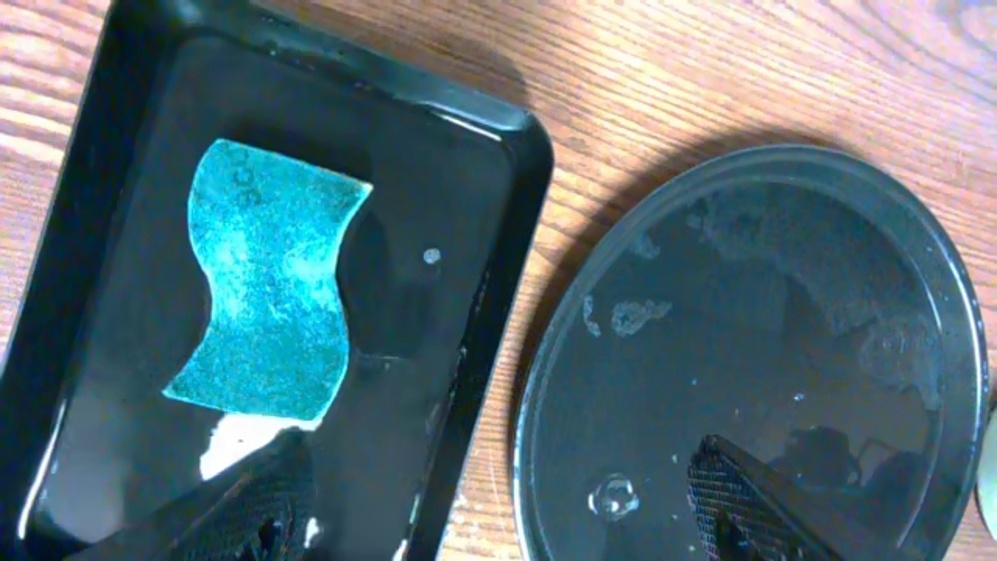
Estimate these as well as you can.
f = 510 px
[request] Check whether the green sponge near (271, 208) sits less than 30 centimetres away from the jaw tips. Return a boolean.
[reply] true
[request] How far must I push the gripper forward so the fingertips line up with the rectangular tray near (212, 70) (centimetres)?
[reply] Counting only the direction the gripper points, the rectangular tray near (212, 70) is ahead of the jaw tips by 17.9 centimetres.
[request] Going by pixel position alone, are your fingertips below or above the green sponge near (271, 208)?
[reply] The fingertips appear below the green sponge near (271, 208) in the frame.
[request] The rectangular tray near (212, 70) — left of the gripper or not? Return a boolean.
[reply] true
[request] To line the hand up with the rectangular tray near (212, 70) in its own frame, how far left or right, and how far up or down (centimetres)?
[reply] To center the rectangular tray near (212, 70) on the tool axis, the gripper moves 13.3 centimetres to the left and 5.8 centimetres up.
